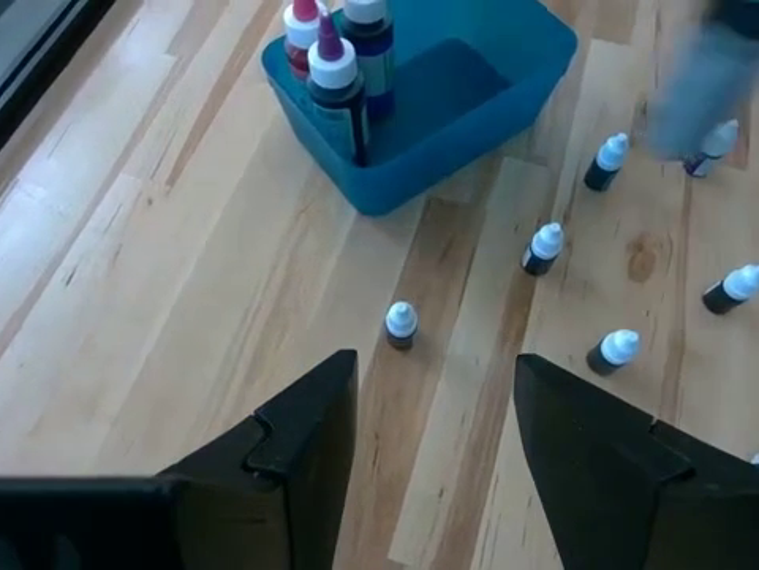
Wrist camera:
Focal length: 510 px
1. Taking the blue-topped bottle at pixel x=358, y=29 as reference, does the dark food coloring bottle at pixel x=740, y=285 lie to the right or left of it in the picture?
Right
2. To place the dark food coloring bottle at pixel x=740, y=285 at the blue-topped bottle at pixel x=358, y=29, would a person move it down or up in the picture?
Up
